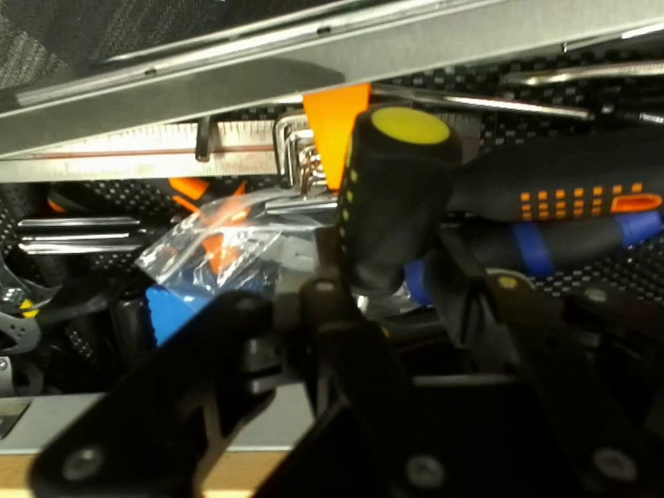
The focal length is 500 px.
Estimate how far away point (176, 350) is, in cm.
10.5
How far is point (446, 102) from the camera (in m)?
0.23
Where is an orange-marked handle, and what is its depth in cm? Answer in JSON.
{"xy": [581, 180], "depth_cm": 19.4}
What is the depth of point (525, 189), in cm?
20.2
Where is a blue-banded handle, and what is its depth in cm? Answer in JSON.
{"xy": [532, 250], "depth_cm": 21.6}
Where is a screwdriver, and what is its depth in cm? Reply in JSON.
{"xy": [404, 166], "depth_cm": 13.4}
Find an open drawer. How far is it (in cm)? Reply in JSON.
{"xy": [145, 100], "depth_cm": 19.6}
